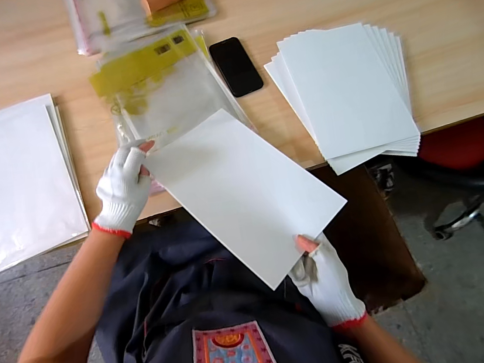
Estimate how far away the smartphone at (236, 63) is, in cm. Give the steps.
Edges: (220, 41), (250, 93)
True size across the view ≈ 13.7 cm
Apparent size = √((250 − 220)² + (93 − 41)²) = 60 px
Focal length ≈ 260 px
Depth = focal length × true size ÷ apparent size = 260 × 13.7 ÷ 60 = 59.4 cm
